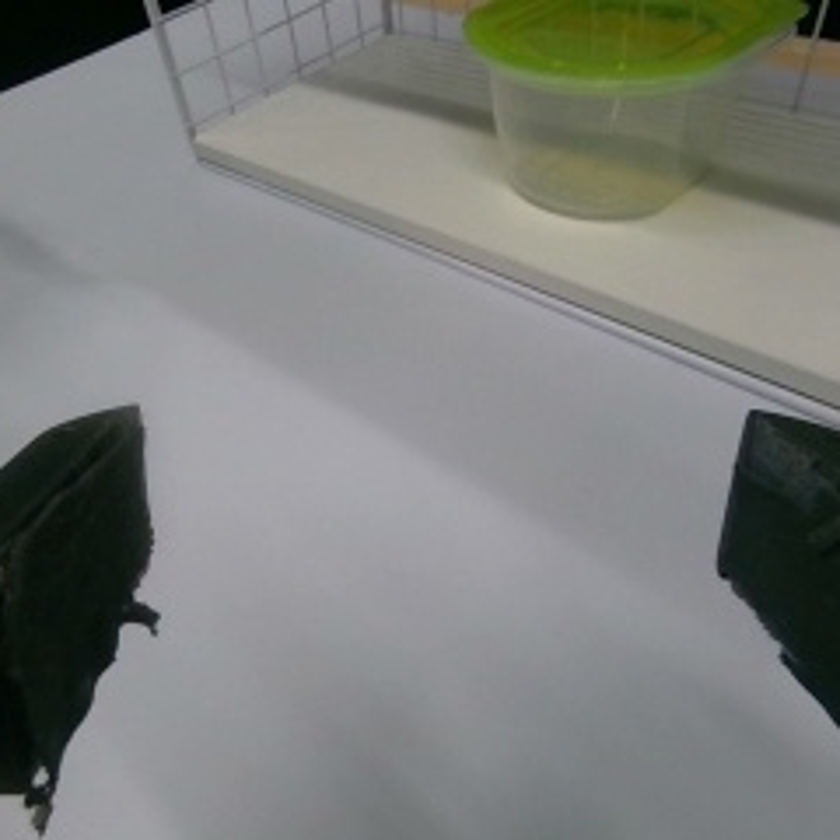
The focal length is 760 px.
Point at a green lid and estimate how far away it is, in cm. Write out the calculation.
Pixel: (579, 43)
Endpoints: (470, 43), (768, 43)
Apparent size = 768 - 470 = 298 px
True size ≈ 9.5 cm
Depth = focal length × true size / apparent size = 760 × 9.5 / 298 = 24.2 cm
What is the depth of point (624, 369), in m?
0.252
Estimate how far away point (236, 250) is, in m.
0.336
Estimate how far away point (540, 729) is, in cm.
17.4
